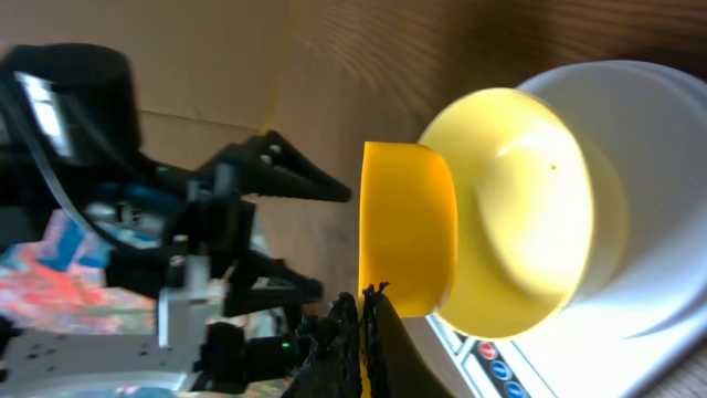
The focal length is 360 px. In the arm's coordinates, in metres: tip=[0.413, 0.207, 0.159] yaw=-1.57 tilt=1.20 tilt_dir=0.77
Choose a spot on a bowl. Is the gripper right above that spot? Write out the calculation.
Bowl: at (541, 198)
Spot straight below the gripper: (616, 322)
Error right in the image ≈ -0.018 m
Error up in the image ≈ 0.061 m
Image right, in the arm's axes = (cos(yaw), sin(yaw)) = (cos(-1.57), sin(-1.57)) = (0.001, -1.000)
Image up, in the arm's axes = (-sin(yaw), cos(yaw)) = (1.000, 0.001)
Move = error right · image right + error up · image up = -0.018 · (0.001, -1.000) + 0.061 · (1.000, 0.001) = (0.061, 0.018) m
New position = tip + move = (0.413, 0.207) + (0.061, 0.018) = (0.474, 0.225) m
Distance to move = √(0.061² + 0.018²) = 0.064 m
Lined up (within 0.02 m)? 0.064 ≥ 0.02, so no
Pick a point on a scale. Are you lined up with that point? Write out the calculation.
Scale: at (600, 352)
Spot straight below the gripper: (616, 322)
Error right in the image ≈ -0.016 m
Error up in the image ≈ -0.014 m
Image right, in the arm's axes = (cos(yaw), sin(yaw)) = (cos(-1.57), sin(-1.57)) = (0.001, -1.000)
Image up, in the arm's axes = (-sin(yaw), cos(yaw)) = (1.000, 0.001)
Move = error right · image right + error up · image up = -0.016 · (0.001, -1.000) + (-0.014) · (1.000, 0.001) = (-0.014, 0.016) m
New position = tip + move = (0.413, 0.207) + (-0.014, 0.016) = (0.399, 0.223) m
Distance to move = √((-0.014)² + 0.016²) = 0.021 m
Lined up (within 0.02 m)? 0.021 ≥ 0.02, so no
